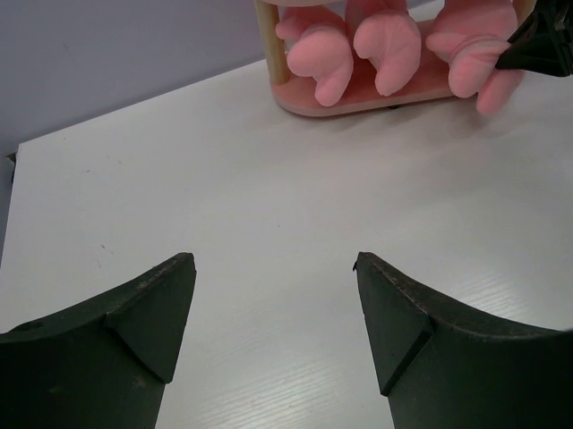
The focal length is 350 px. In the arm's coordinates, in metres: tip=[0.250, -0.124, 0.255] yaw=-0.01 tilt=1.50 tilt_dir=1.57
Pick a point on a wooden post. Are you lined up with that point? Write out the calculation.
Wooden post: at (267, 12)
Where the gripper would land, going straight down: (323, 373)
Gap right in the image ≈ -0.034 m
Gap up in the image ≈ 0.411 m
Image right, in the arm's axes = (cos(yaw), sin(yaw)) = (cos(-0.01), sin(-0.01)) = (1.000, -0.010)
Image up, in the arm's axes = (-sin(yaw), cos(yaw)) = (0.010, 1.000)
Move = gap right × image right + gap up × image up = -0.034 × (1.000, -0.010) + 0.411 × (0.010, 1.000) = (-0.030, 0.411) m
New position = tip + move = (0.250, -0.124) + (-0.030, 0.411) = (0.220, 0.287) m
Length of the move = √((-0.030)² + 0.411²) = 0.412 m
Lined up (within 0.02 m)? 0.412 ≥ 0.02, so no
